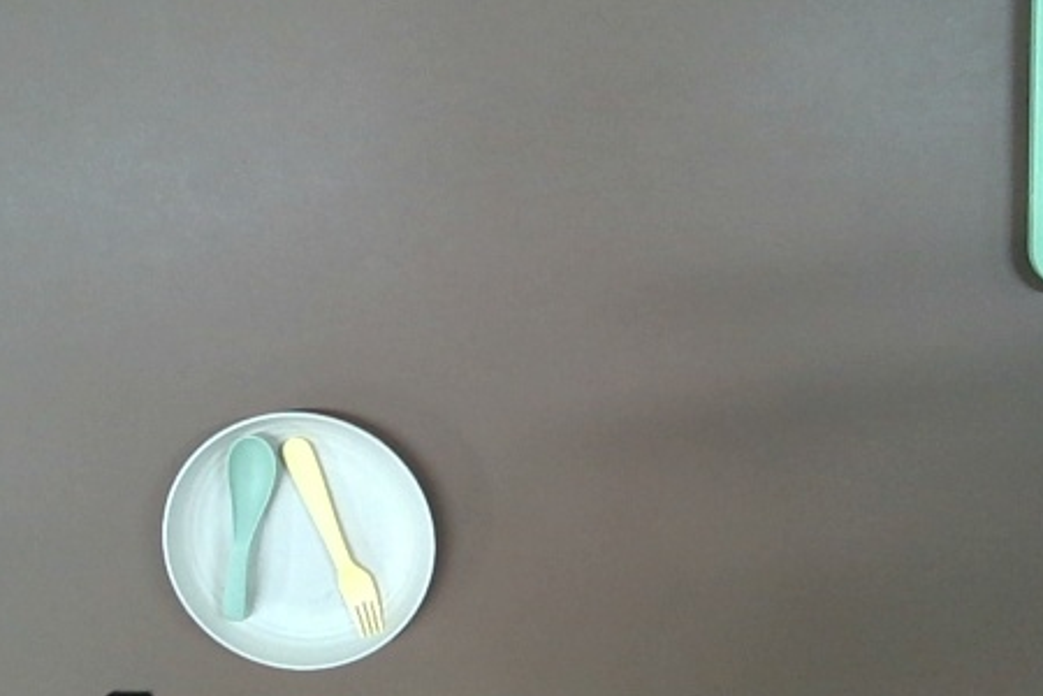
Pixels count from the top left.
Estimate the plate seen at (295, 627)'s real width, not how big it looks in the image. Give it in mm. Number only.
200
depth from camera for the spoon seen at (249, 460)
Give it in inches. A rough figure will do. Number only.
26
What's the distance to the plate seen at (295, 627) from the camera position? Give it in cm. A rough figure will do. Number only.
69
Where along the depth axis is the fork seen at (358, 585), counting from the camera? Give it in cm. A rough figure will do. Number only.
68
